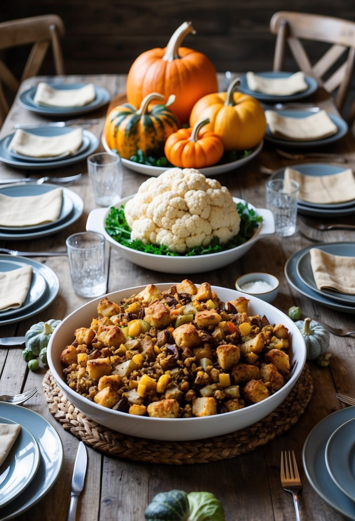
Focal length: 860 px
line length the silver knife @ (58, 123) to the woven rattan placemat @ (180, 448) (centimeters) = 115
distant one of the silver knife @ (58, 123), the woven rattan placemat @ (180, 448) = silver knife
the large orange pumpkin @ (172, 75) vs point (135, 325) nearer = point (135, 325)
straight-line distance the large orange pumpkin @ (172, 75) to the gray dinner plate @ (63, 111) (centimeters) = 34
the gray dinner plate @ (63, 111) z-depth (centimeters) = 230
estimated depth of point (296, 99) (centimeters) = 239
range offset point (165, 121) behind point (129, 447) (centimeters) = 68
